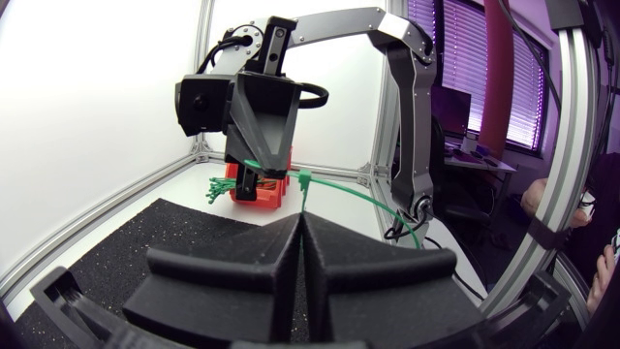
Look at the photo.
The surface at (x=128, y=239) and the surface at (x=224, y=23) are 0.804 meters apart.
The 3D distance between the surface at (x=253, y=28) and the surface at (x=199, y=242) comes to 0.392 meters.
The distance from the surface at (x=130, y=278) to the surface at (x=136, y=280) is 0.014 meters.
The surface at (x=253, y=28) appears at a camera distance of 0.198 meters.
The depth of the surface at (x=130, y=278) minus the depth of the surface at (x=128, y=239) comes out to -0.087 meters.
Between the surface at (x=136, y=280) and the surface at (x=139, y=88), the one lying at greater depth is the surface at (x=139, y=88).
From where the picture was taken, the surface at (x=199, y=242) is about 0.386 meters away.
